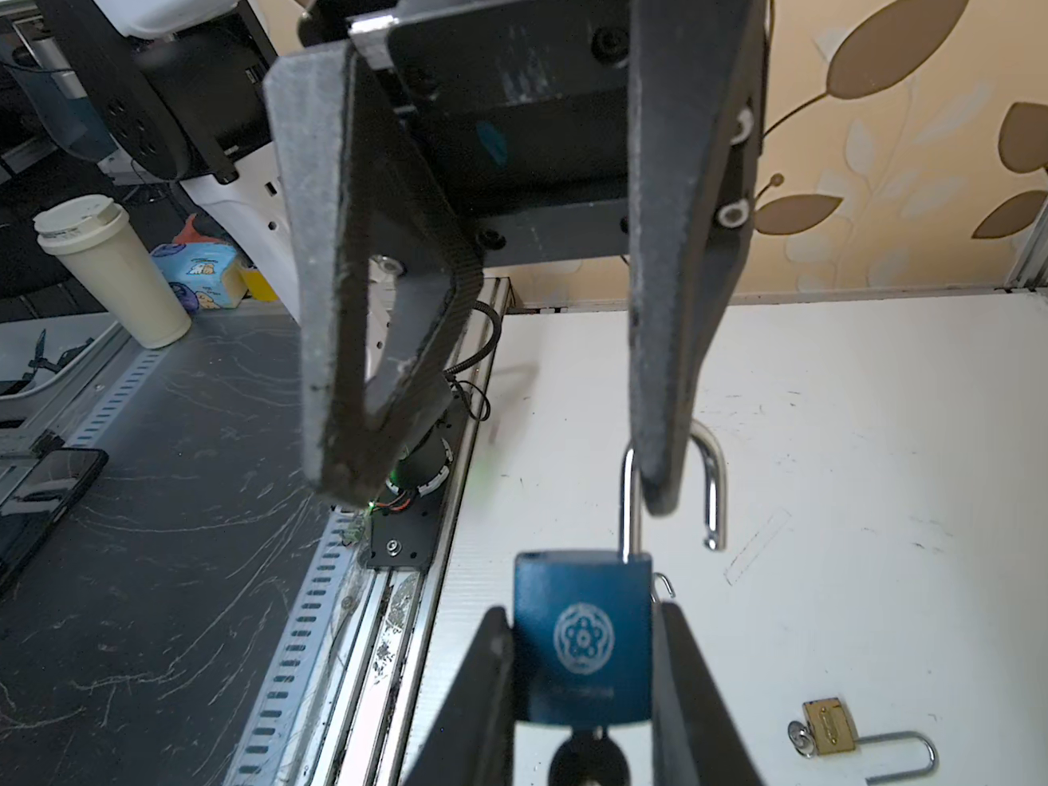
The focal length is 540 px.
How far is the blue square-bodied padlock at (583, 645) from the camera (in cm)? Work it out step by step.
Physical span ≈ 2.7 cm
Opposite edges: (583, 550), (583, 727)
Span in pixels = 727 − 550 = 177 px
Distance from the camera = focal length × physical span ÷ span in pixels = 540 × 2.7 ÷ 177 = 8.2 cm
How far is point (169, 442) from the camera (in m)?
0.634
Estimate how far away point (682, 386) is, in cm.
8.2
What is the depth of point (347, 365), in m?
0.094
